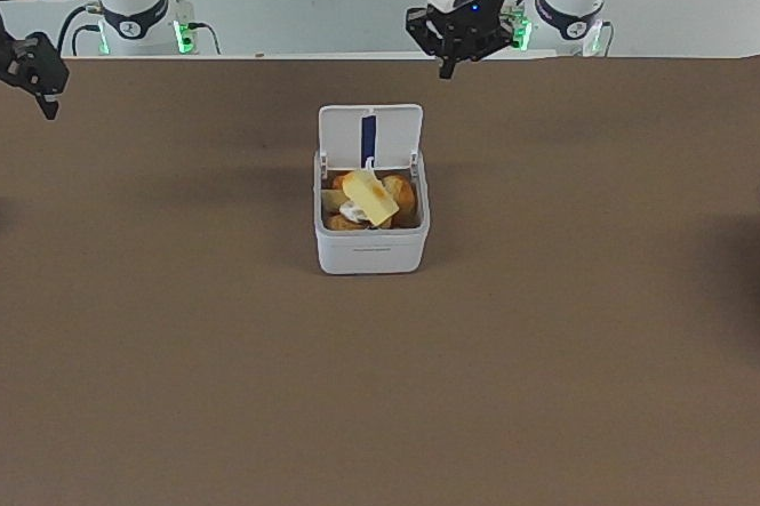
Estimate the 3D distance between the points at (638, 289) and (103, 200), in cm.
78.8
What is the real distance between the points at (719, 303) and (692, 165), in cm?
24.4
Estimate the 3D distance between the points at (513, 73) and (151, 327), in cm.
73.7
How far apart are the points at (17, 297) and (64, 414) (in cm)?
19.0
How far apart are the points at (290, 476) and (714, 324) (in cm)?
60.0
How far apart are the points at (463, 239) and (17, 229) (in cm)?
65.1
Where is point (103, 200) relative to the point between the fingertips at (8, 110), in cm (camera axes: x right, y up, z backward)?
-1.4, -9.8, -31.8
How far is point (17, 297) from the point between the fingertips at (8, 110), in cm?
33.6
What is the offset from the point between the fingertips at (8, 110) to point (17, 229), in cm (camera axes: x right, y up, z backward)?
-12.8, -13.9, -28.7
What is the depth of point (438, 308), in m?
0.964
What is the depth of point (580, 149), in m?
1.132
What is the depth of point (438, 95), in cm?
119.9
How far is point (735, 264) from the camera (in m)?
1.012
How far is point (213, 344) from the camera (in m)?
0.924
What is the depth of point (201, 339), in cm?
92.7
